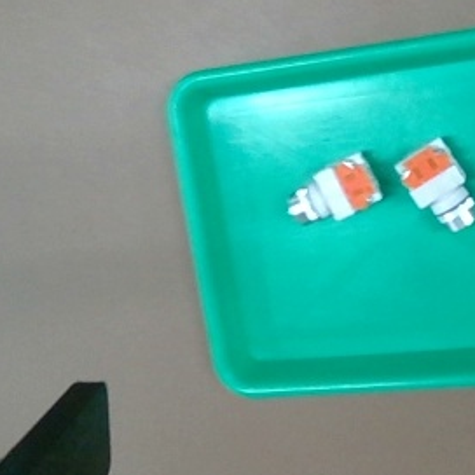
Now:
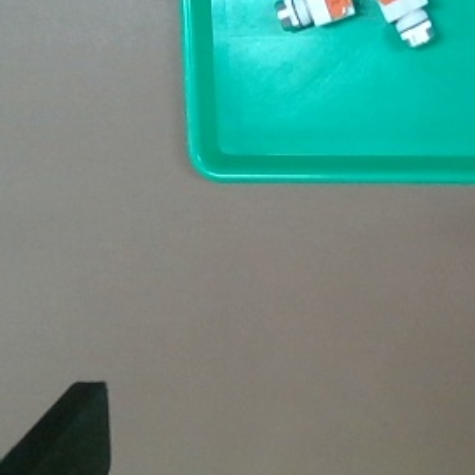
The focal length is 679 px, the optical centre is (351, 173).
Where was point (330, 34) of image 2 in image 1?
[356, 224]
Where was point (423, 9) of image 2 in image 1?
[461, 187]
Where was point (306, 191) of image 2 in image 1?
[353, 397]
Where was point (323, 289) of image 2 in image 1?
out of view
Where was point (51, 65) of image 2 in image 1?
[61, 282]
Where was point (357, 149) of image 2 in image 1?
[406, 346]
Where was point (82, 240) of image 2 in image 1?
[116, 464]
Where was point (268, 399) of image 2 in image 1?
out of view
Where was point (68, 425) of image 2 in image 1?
on the gripper
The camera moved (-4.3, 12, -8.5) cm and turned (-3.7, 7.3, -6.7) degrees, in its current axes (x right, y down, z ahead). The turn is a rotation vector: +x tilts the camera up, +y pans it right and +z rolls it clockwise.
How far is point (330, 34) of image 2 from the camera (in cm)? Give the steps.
In image 1: (356, 224)
Lens distortion: small
Corrected for the turn = (356, 224) rotated by (3.7, -7.3, 6.7) degrees = (266, 175)
Parallax in y = 175 - 34 = 141 px
Pixels from centre = 175 - 173 = 2 px
Depth = (focal length * move down - pixels from centre * move ahead) / parallax = (679 * 12 - 2 * (-8.5)) / 141 = (8148 - (-17)) / 141 = 8165 / 141 = 57.9 cm
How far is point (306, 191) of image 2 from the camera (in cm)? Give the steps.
In image 1: (353, 397)
Lens distortion: small
Corrected for the turn = (353, 397) rotated by (3.7, -7.3, 6.7) degrees = (244, 345)
Parallax in y = 345 - 191 = 154 px
Pixels from centre = 345 - 173 = 172 px
Depth = (focal length * move down - pixels from centre * move ahead) / parallax = (679 * 12 - 172 * (-8.5)) / 154 = (8148 - (-1462)) / 154 = 9610 / 154 = 62.4 cm
